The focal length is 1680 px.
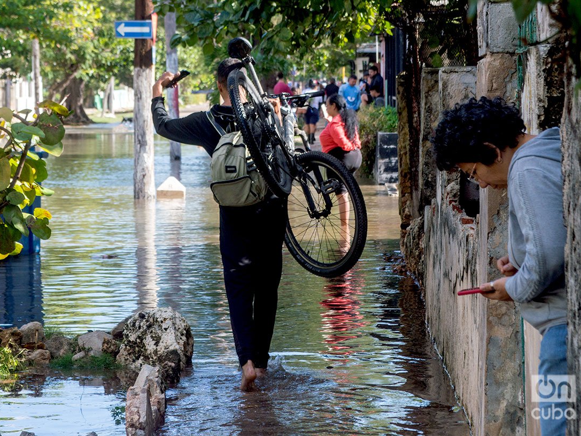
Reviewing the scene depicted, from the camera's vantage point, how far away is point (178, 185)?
28280 mm

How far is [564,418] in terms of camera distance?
5.31 meters

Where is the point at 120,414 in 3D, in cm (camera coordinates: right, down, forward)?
(-90, 104, 894)

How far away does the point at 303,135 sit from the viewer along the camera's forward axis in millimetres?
11908

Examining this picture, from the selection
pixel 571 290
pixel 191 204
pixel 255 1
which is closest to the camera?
pixel 571 290

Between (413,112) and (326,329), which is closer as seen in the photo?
(326,329)

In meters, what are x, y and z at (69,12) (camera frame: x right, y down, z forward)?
(-6.90, -6.44, 52.70)

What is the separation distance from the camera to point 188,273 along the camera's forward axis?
16.3 meters

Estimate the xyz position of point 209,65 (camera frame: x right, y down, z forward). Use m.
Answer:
(-2.13, -4.01, 44.38)

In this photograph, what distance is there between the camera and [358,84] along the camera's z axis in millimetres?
66637

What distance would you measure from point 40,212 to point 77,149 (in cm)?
4242

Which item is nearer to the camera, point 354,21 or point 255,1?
point 255,1

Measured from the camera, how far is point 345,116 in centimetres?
1967

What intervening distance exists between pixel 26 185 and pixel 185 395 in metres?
1.63

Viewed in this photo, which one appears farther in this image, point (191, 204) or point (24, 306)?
point (191, 204)

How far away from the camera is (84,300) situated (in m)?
14.2

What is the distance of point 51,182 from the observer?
109ft

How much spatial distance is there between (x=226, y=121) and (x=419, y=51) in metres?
6.22

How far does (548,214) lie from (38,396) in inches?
204

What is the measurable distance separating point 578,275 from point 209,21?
11.4 meters

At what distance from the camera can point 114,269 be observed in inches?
660

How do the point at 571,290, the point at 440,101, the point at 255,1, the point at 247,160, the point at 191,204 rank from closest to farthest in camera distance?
the point at 571,290 < the point at 247,160 < the point at 440,101 < the point at 255,1 < the point at 191,204

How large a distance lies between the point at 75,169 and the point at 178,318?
28.3 m
